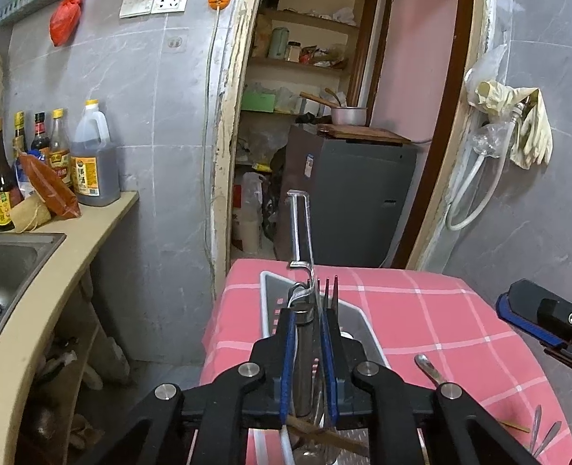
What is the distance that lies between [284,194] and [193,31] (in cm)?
112.0

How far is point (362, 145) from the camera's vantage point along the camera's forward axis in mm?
1066

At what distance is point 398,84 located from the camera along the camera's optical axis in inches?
51.85

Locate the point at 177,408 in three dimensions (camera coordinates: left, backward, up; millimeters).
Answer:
(32, -61, -49)

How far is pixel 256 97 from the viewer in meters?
1.603

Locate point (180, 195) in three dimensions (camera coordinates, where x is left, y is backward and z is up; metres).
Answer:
(0.276, -0.672, 0.099)

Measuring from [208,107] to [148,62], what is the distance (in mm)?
203

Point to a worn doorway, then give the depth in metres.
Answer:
[227,117], 0.612 metres

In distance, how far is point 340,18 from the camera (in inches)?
57.73

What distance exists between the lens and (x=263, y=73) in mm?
1686

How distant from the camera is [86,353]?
0.571m

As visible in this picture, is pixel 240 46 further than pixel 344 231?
No

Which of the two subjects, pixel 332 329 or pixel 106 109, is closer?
pixel 332 329

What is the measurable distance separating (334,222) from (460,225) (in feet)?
1.920

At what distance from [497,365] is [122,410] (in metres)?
1.163

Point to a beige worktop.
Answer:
(69, 258)

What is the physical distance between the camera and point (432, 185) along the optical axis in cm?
84.8

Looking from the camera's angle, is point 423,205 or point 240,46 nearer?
point 240,46

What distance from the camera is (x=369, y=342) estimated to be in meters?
0.164
